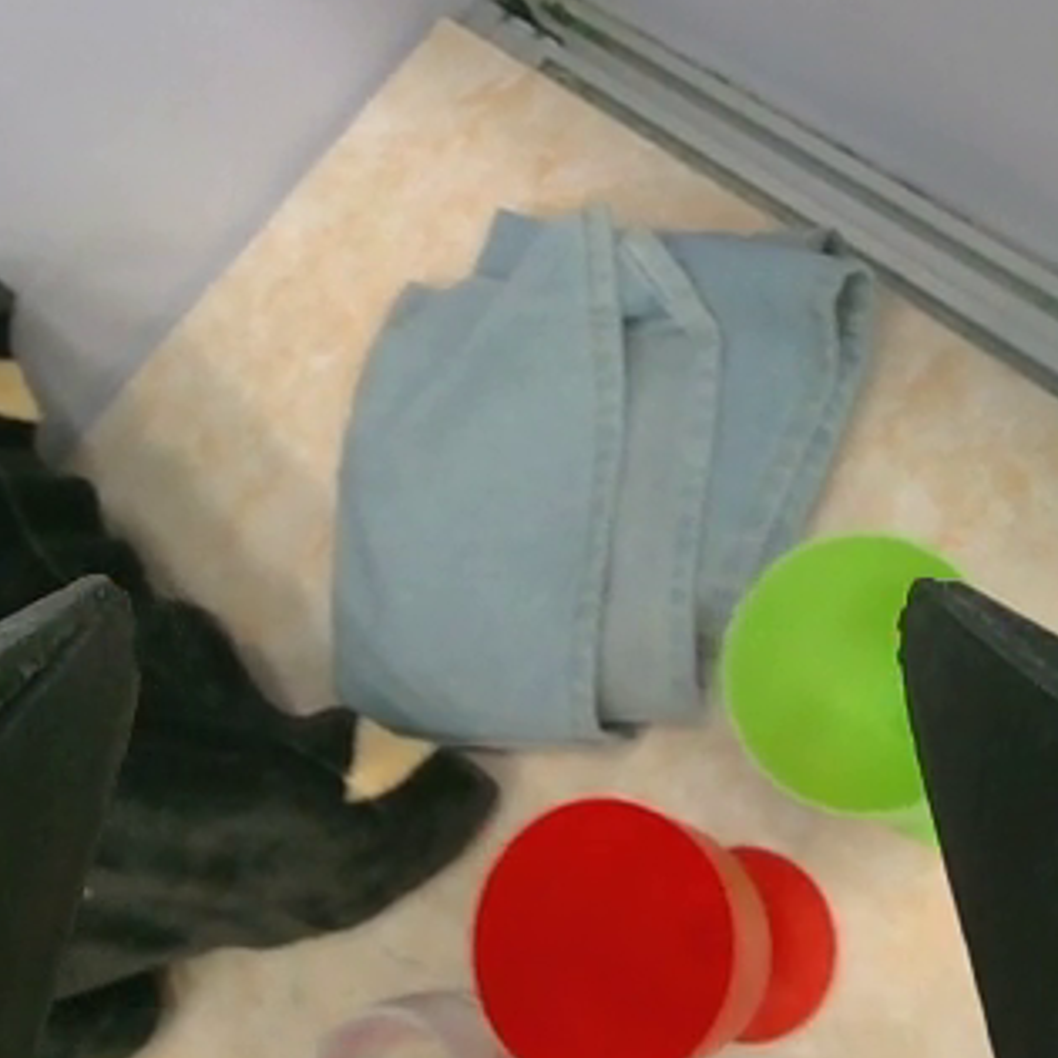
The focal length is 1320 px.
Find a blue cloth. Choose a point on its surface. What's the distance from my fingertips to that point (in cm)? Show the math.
Where the fingertips would meet: pixel (524, 606), depth ≈ 14.9 cm
Blue cloth: pixel (599, 424), depth ≈ 59.4 cm
Ahead = object depth − fingertip depth = 59.4 − 14.9 = 44.5 cm
Right of the fingertips ≈ 2.3 cm
Down from the fingertips ≈ -2.1 cm
Straight-line distance = √(ahead² + right² + down²) = √(44.5² + 2.3² + (-2.1)²) = 44.6 cm
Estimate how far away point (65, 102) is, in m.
0.673
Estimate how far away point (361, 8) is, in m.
0.756
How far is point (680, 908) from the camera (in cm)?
38.1
